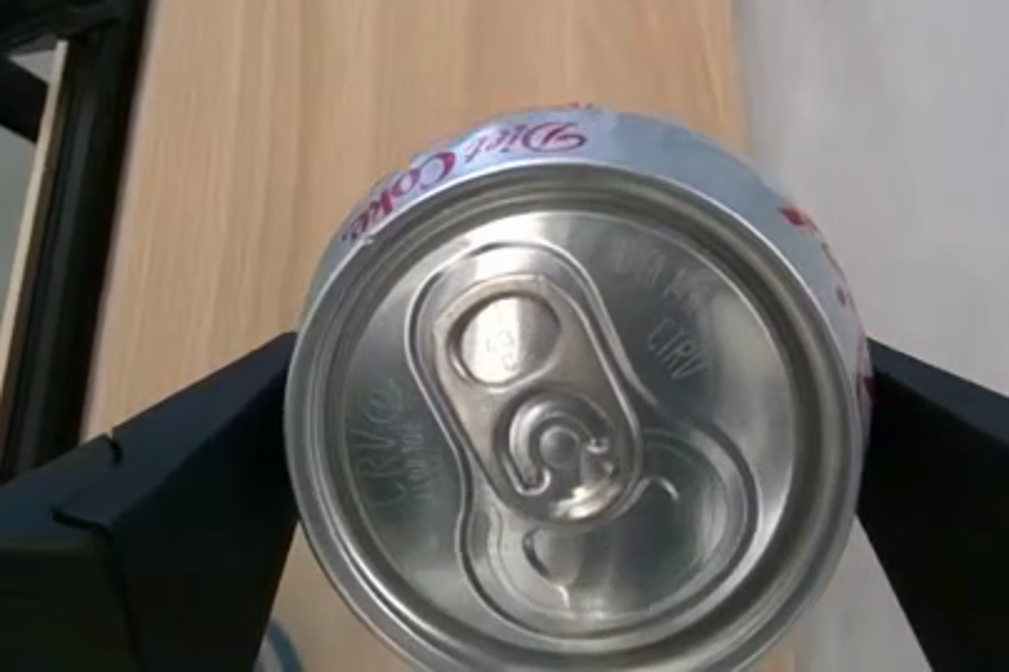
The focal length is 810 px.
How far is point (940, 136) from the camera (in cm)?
24.7
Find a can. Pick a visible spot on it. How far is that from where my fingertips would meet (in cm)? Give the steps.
Where the fingertips would meet: at (572, 370), depth ≈ 11.0 cm
Can: at (575, 398), depth ≈ 8.3 cm
Forward = object depth − fingertip depth = 8.3 − 11.0 = -2.7 cm
Right of the fingertips ≈ -0.2 cm
Down from the fingertips ≈ -0.2 cm
Straight-line distance = √(forward² + right² + down²) = √((-2.7)² + (-0.2)² + (-0.2)²) = 2.7 cm
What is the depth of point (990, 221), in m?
0.236
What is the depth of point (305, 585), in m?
0.209
